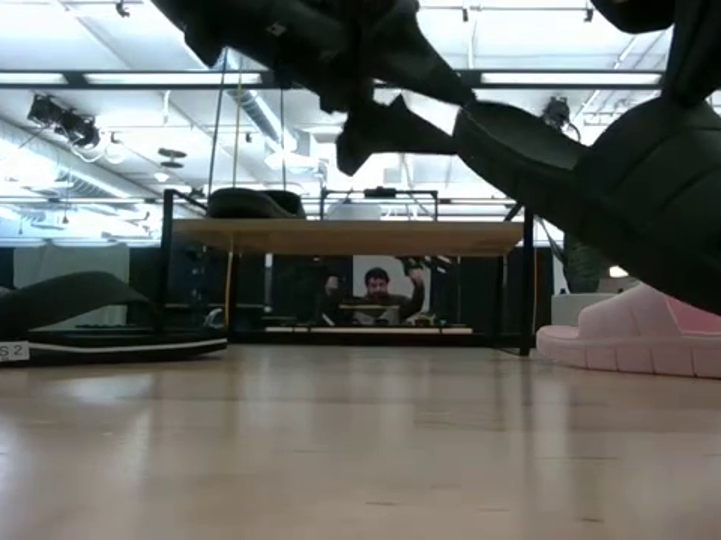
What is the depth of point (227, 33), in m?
0.355
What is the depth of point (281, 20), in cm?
33.5
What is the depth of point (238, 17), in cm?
34.3
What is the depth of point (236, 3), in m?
0.341
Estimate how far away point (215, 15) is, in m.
0.350
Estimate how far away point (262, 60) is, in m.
0.361
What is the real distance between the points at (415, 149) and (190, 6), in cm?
20.1
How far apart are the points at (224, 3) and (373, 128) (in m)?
0.132
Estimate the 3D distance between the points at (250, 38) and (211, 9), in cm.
3.5
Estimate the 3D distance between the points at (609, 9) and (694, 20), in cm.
9.5
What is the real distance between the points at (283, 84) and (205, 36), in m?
0.065
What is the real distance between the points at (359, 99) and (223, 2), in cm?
11.3
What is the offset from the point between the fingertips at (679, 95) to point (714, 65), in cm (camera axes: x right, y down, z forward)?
1.1, -1.1, -0.7
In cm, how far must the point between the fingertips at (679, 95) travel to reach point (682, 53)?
1.8
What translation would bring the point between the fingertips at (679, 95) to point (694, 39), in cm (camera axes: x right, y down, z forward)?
0.6, -2.5, -0.1
